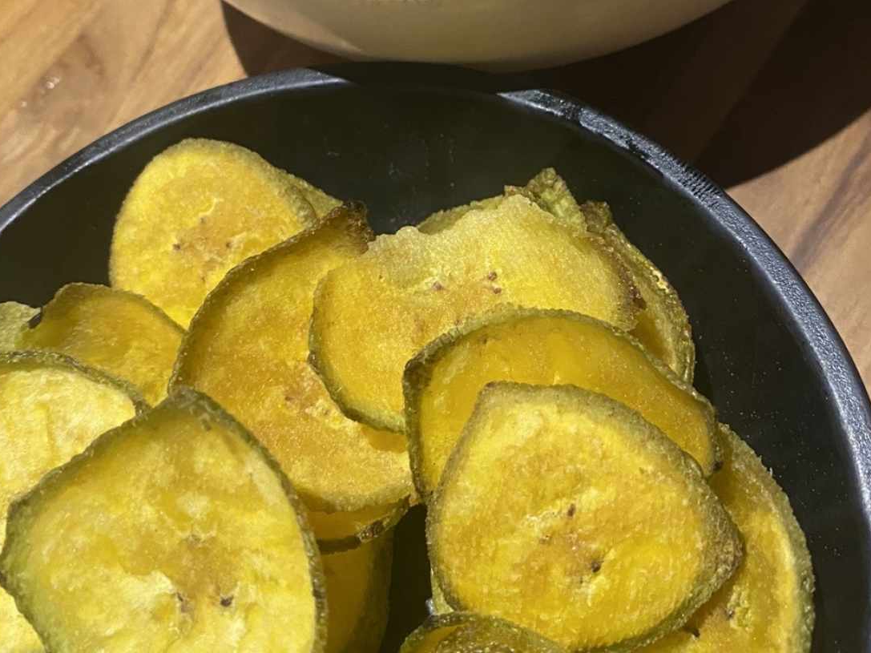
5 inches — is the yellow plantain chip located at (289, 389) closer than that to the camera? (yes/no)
no
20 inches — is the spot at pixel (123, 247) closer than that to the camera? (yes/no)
yes
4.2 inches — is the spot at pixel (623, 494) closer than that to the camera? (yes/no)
no
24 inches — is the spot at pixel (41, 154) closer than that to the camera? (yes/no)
yes
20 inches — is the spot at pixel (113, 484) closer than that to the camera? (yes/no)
yes
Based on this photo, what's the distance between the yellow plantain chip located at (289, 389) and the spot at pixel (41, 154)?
My estimate is 3.7 inches.
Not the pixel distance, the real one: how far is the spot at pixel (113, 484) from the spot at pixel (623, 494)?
It's about 2.7 inches.
